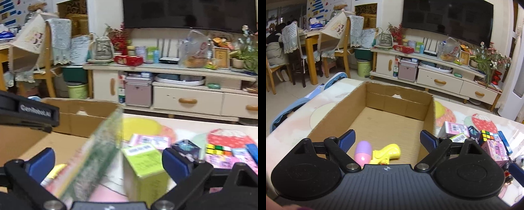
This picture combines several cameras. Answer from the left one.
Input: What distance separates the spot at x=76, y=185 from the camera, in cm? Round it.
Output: ~23 centimeters
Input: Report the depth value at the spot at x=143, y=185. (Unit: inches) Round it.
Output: ~9 inches
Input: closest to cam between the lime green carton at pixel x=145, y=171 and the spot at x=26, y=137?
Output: The lime green carton at pixel x=145, y=171
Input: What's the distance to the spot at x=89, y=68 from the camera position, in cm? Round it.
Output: ~150 centimeters
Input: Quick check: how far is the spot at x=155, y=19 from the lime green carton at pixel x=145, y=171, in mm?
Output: ~1486 millimeters
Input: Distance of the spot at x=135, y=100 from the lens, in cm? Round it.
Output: ~145 centimeters
